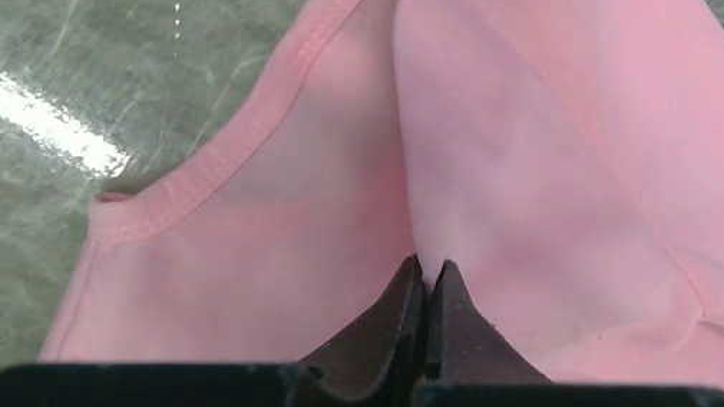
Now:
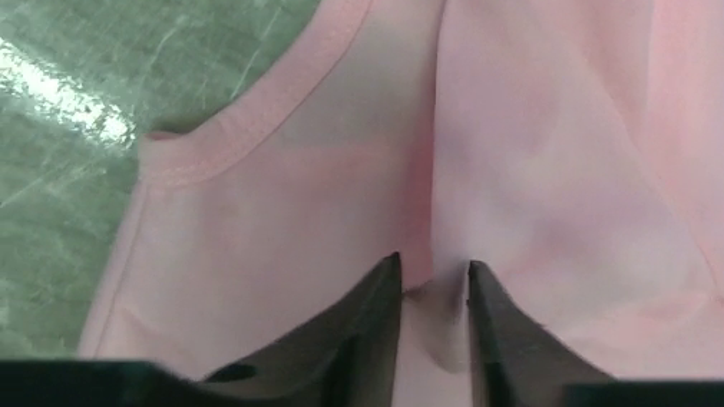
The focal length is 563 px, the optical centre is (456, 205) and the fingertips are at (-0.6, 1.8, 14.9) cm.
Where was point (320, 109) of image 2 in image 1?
[262, 171]
